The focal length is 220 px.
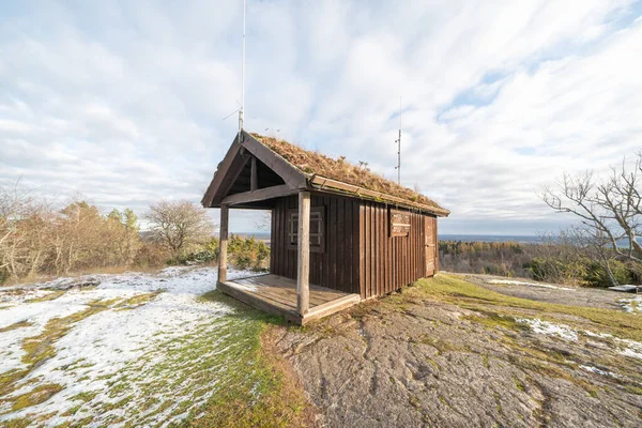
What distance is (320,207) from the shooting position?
18.6ft

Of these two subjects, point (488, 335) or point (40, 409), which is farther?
point (488, 335)

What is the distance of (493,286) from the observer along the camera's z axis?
25.7 feet

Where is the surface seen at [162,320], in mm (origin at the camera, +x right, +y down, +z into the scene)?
(-3089, 2070, 4355)

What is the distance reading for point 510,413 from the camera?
6.73ft

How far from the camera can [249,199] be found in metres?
5.22

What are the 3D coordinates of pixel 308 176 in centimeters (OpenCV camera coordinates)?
(-20, -61, 361)

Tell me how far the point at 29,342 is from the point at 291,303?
430cm

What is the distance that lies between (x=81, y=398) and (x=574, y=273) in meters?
17.8

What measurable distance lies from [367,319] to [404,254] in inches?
109

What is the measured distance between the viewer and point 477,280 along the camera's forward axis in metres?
8.71

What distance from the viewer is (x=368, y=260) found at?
5.16 metres

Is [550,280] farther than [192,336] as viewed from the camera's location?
Yes

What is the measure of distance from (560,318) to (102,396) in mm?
7404

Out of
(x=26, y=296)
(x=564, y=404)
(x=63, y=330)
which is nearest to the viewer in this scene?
(x=564, y=404)

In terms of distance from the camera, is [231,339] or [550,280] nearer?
[231,339]

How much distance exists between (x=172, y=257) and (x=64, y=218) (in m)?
4.53

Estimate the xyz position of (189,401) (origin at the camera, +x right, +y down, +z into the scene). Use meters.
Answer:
(-1.31, 1.87, 2.23)

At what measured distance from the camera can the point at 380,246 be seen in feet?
18.0

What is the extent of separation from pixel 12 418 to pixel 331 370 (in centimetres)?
310

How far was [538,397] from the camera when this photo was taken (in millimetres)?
2258

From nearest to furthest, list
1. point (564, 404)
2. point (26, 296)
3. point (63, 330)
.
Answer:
point (564, 404) → point (63, 330) → point (26, 296)

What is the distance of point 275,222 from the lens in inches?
282
